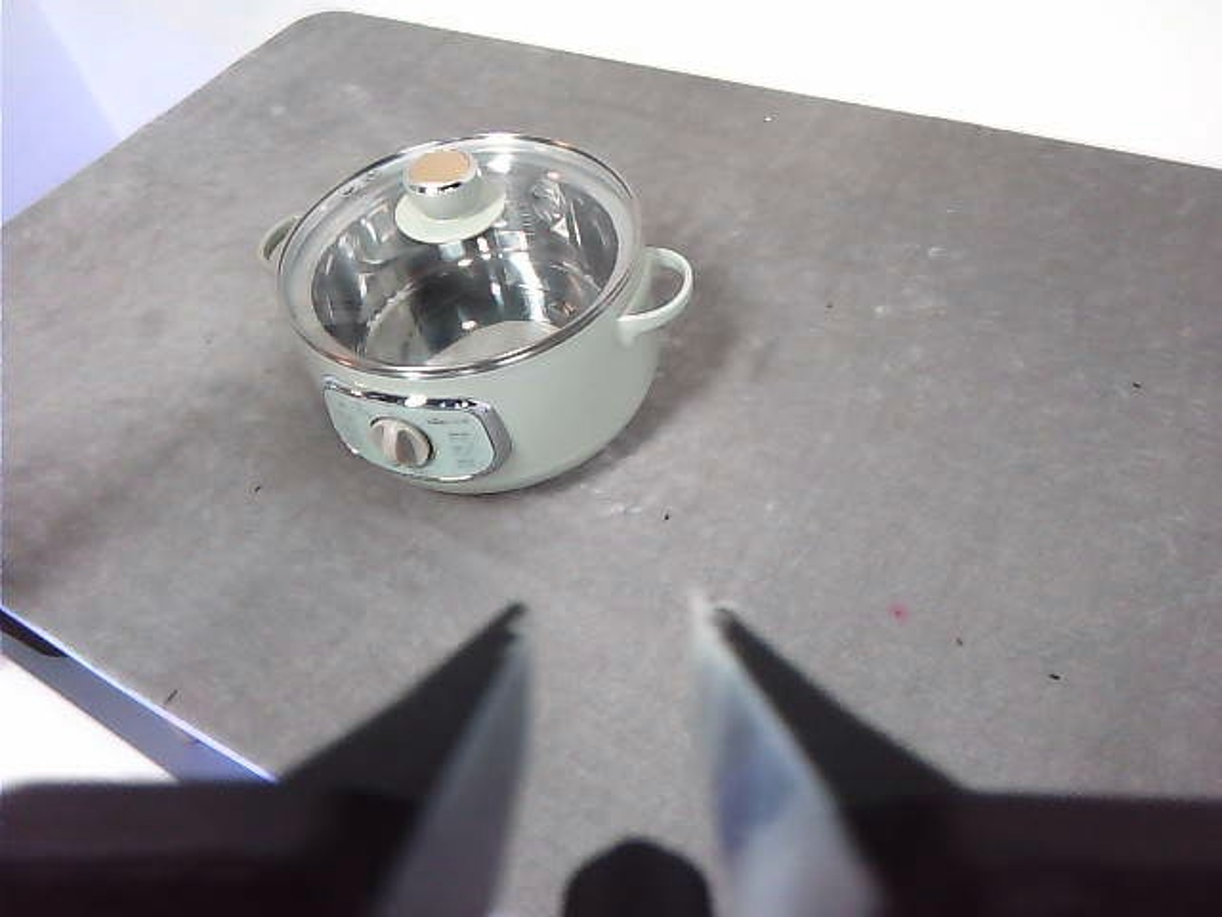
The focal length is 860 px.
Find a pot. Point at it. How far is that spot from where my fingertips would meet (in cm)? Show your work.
Where the fingertips would meet: at (625, 622), depth: about 13.4 cm
Pot: at (554, 409), depth: about 52.7 cm
Ahead = object depth - fingertip depth = 52.7 - 13.4 = 39.3 cm
Right of the fingertips: about -4.4 cm
Down from the fingertips: about -5.4 cm
Straight-line distance = sqrt(ahead^2 + right^2 + down^2) = sqrt(39.3^2 + (-4.4)^2 + (-5.4)^2) = 39.9 cm
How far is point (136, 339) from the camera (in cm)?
72.6
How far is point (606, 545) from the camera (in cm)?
56.5
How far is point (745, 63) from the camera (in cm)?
87.4
